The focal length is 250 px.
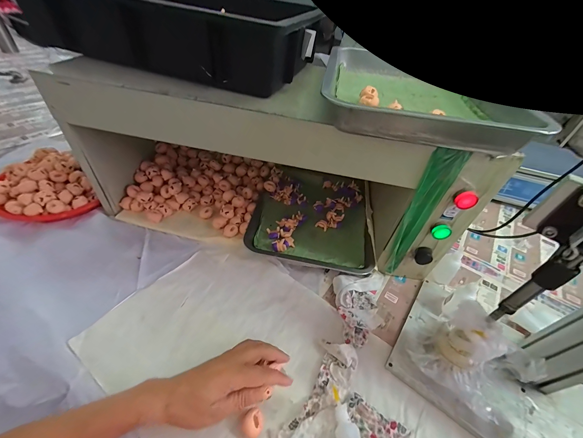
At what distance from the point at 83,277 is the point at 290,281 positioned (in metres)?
0.359

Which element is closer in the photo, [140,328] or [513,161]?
[513,161]

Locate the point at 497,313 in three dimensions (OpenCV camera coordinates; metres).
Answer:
(0.251, 0.116, 0.310)

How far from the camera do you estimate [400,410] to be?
0.352 metres

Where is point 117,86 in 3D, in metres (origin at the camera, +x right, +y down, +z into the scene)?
(-0.311, -0.237, 0.455)

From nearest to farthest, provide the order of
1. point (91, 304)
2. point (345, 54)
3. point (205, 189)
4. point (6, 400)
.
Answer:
1. point (6, 400)
2. point (91, 304)
3. point (345, 54)
4. point (205, 189)

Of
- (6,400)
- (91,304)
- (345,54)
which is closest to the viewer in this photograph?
(6,400)

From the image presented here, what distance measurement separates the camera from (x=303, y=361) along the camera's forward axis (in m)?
0.384

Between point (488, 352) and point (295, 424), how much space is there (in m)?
0.260

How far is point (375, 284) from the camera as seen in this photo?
1.606 ft

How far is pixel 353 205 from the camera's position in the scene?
0.626 meters

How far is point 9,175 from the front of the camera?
513 mm

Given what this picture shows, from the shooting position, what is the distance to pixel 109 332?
384mm

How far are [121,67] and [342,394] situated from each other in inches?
24.95

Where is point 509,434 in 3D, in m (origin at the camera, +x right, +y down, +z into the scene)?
(0.287, 0.283, 0.334)

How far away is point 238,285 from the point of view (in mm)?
460

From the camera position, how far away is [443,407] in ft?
1.152

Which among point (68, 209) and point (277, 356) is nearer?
point (277, 356)

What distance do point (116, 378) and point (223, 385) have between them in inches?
6.62

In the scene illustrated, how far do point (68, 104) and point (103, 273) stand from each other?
0.276 m

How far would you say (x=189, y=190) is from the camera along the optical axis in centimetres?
58.9

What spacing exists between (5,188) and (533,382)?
3.097 feet

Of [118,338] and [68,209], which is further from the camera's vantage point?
[68,209]
